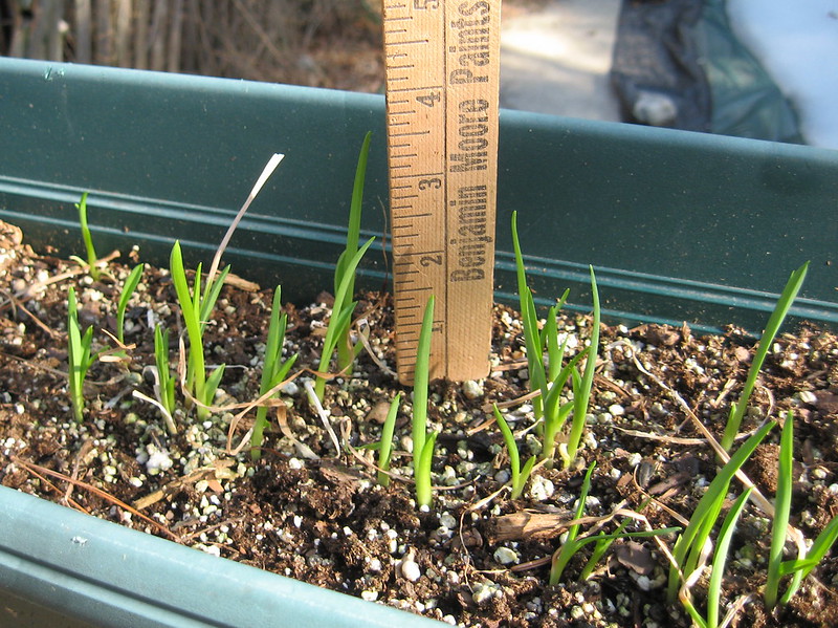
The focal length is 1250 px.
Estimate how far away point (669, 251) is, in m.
0.438
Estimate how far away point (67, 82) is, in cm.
46.3
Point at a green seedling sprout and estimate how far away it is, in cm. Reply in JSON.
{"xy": [346, 285], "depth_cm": 39.0}
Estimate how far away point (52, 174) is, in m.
0.485
